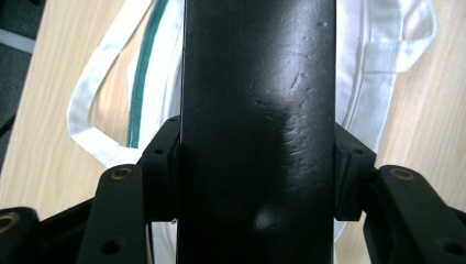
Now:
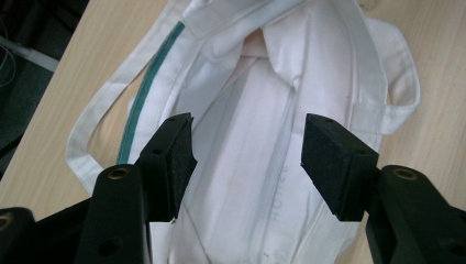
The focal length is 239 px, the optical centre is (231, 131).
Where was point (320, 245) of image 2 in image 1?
hidden
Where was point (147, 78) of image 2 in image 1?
[148, 36]
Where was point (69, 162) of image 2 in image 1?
[73, 136]
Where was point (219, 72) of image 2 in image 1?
hidden
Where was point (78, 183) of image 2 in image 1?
[85, 158]
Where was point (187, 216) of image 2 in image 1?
hidden
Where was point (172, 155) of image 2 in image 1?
on the gripper
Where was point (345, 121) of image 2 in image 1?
[357, 64]
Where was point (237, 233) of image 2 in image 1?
hidden
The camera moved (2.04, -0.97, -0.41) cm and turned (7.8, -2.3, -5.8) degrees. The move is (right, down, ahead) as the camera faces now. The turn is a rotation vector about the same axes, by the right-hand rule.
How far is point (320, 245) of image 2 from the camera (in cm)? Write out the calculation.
Match in image 1: hidden, so can't triangulate
Estimated depth ≈ 19.4 cm
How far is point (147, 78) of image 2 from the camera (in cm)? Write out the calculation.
Match in image 1: (148, 36)
Lens distortion: small
Without the rotation = (148, 36) rotated by (-7.8, 2.3, 5.8) degrees = (170, 66)
Shift in x = 170 − 147 = 23 px
Pixels from centre = 170 − 231 = -61 px
Depth = (focal length × move right − pixels from centre × move ahead) ÷ shift = (239 × 2.04 − (-61) × (-0.41)) ÷ 23 = (487.56 − 25.01) ÷ 23 = 462.55 ÷ 23 = 20.1 cm
